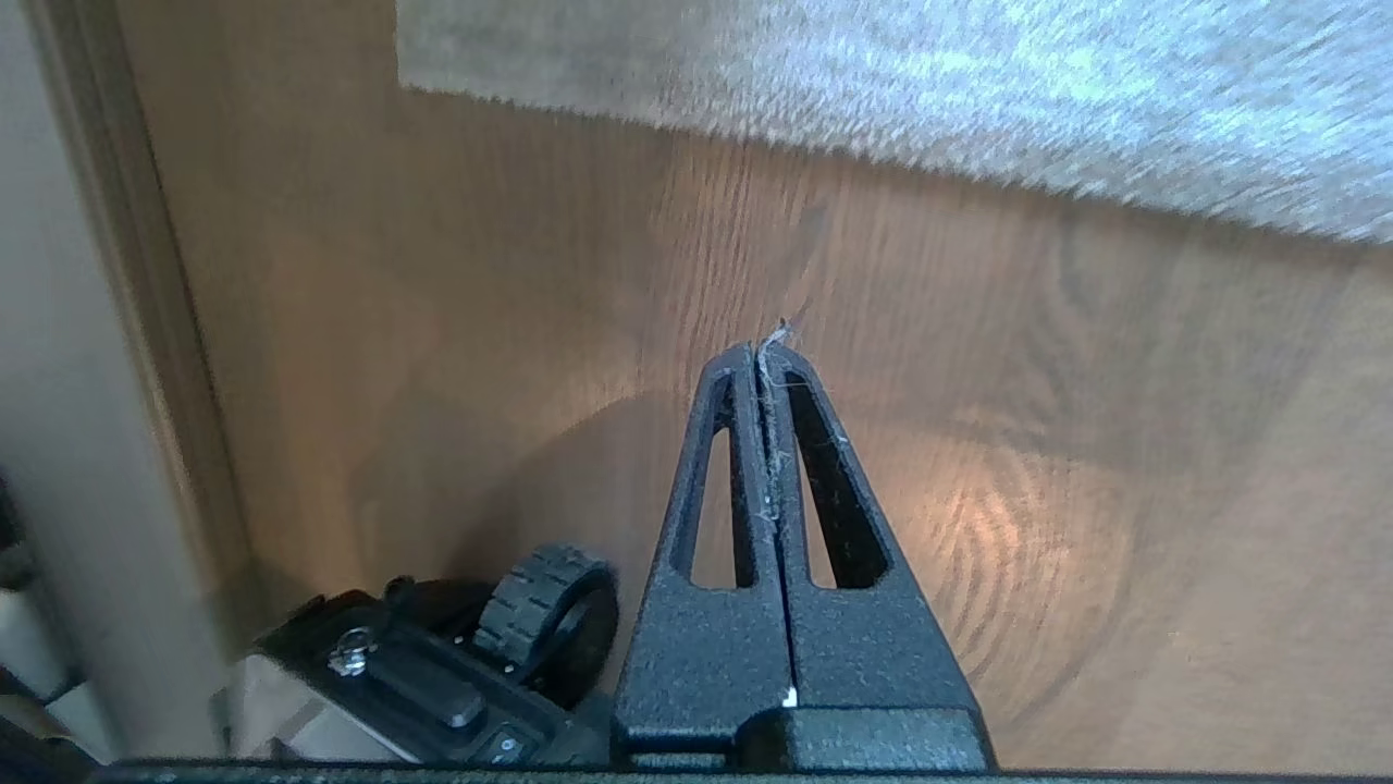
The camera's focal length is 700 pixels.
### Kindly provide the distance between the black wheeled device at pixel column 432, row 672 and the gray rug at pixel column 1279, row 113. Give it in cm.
Estimated: 55.9cm.

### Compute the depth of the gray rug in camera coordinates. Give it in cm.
Around 30.7cm.

